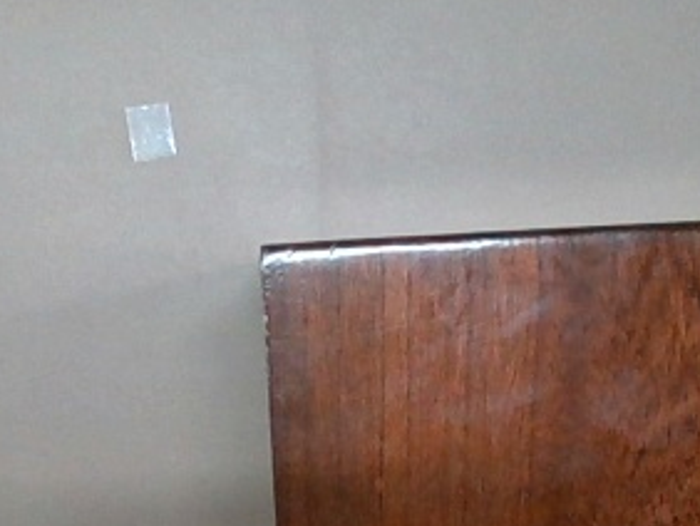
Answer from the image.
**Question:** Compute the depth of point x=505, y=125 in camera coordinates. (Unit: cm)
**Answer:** 55.4cm

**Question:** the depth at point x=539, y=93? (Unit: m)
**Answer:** 0.556m

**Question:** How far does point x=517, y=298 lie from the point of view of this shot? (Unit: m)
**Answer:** 0.340m

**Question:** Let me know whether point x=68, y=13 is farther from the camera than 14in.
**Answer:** yes

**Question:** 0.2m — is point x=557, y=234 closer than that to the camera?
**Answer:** no

